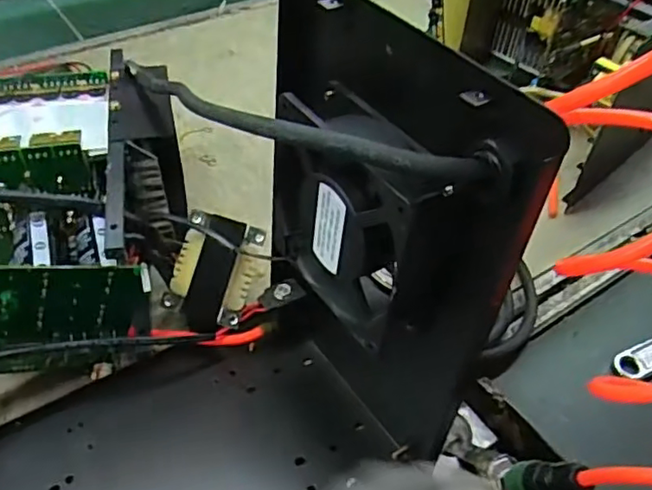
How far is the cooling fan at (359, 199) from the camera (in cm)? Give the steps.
Edge pixels: (342, 84), (368, 349)
True size ≈ 15.7 cm
Size in pixels = √((368 − 342)² + (349 − 84)²) = 266 px
Focal length ≈ 610 px
Distance = focal length × true size / size in pixels = 610 × 15.7 / 266 = 36.0 cm
